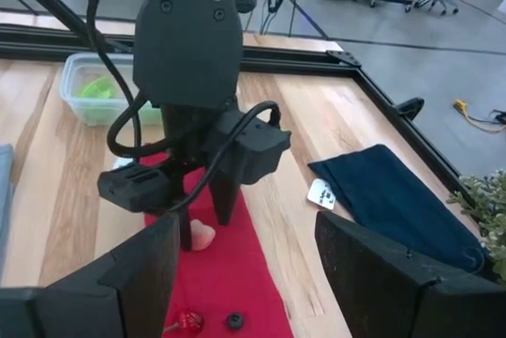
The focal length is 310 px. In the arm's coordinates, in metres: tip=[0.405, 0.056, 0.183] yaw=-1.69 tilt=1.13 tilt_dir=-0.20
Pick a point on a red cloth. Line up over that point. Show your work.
Red cloth: pixel (223, 281)
Spot straight below the gripper: below the picture
Gap right in the picture: about 0.028 m
Gap up in the picture: about 0.065 m
Picture right, in the arm's axes = (cos(yaw), sin(yaw)) = (cos(-1.69), sin(-1.69)) = (-0.119, -0.993)
Picture up, in the arm's axes = (-sin(yaw), cos(yaw)) = (0.993, -0.119)
Move = gap right * picture right + gap up * picture up = 0.028 * (-0.119, -0.993) + 0.065 * (0.993, -0.119) = (0.061, -0.036) m
Goal = tip + move = (0.405, 0.056) + (0.061, -0.036) = (0.466, 0.020) m
Length of the move = sqrt(0.061^2 + (-0.036)^2) = 0.071 m
Lined up to begin with (within 0.02 m)? 0.071 >= 0.02, so no
